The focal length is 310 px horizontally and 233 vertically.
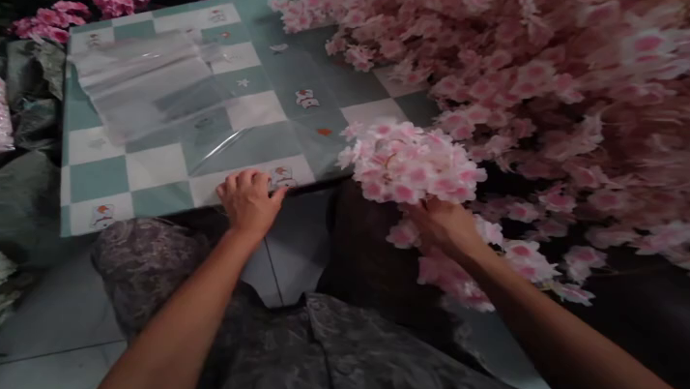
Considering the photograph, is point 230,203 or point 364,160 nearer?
point 364,160

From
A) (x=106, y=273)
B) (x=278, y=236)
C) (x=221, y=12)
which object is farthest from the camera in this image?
(x=278, y=236)

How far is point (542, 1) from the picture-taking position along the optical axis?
16.80 inches

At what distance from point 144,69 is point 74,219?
0.418 meters

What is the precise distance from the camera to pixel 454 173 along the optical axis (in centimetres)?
37.5

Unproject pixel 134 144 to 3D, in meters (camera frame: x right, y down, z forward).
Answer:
(-0.385, -0.117, 0.487)

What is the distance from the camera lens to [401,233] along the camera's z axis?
1.446 ft

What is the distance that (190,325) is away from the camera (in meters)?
0.295

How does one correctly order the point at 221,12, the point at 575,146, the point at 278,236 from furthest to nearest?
the point at 278,236, the point at 221,12, the point at 575,146

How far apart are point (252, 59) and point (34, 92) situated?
49.4cm

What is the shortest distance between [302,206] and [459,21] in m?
0.704

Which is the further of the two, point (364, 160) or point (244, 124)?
point (244, 124)

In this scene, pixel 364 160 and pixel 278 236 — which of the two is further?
pixel 278 236

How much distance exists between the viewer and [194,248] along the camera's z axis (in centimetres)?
47.6

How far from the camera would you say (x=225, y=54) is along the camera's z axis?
57.4 cm

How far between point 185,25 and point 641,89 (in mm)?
819

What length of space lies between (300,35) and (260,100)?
269 millimetres

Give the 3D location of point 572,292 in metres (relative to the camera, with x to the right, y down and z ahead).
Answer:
(0.303, 0.173, 0.528)

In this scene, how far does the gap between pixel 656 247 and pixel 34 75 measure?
1.140 meters

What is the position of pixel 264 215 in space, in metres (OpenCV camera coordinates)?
(-0.115, 0.040, 0.429)

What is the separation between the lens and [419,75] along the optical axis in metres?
0.568

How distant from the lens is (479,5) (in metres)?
0.419

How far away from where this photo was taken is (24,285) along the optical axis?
73.7 cm
